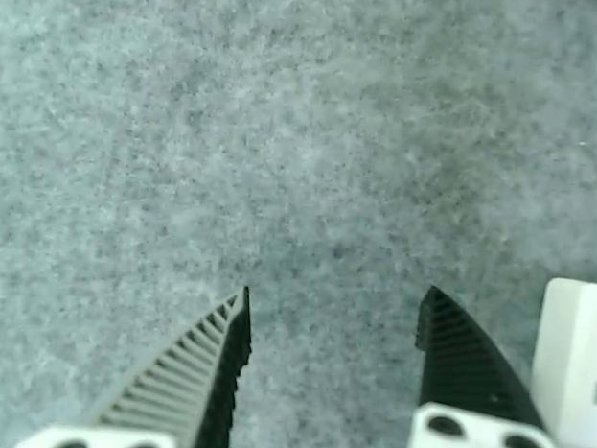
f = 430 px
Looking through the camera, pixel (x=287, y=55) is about 11.8 cm away.
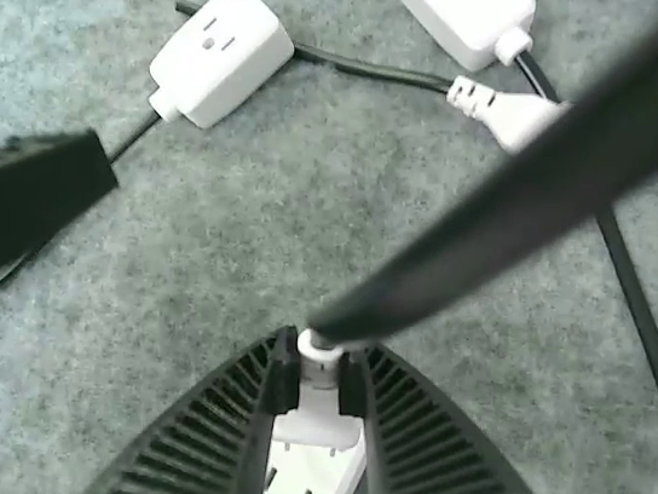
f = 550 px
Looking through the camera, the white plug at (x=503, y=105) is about 17.9 cm away.
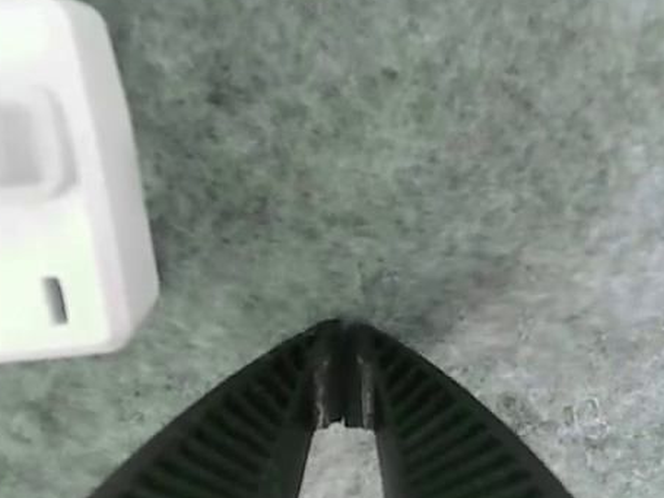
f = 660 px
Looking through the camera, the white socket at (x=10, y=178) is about 9.7 cm away.
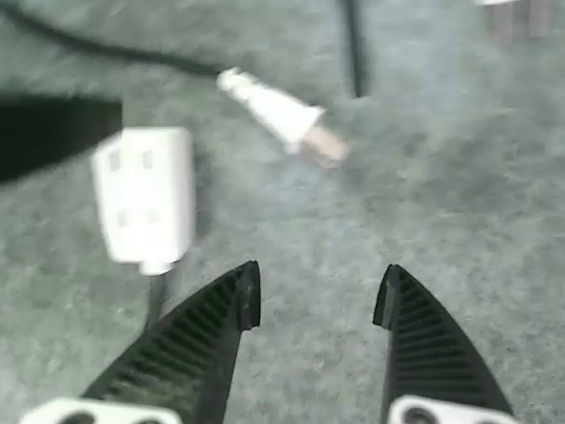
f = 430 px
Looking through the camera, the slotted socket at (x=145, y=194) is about 16.2 cm away.
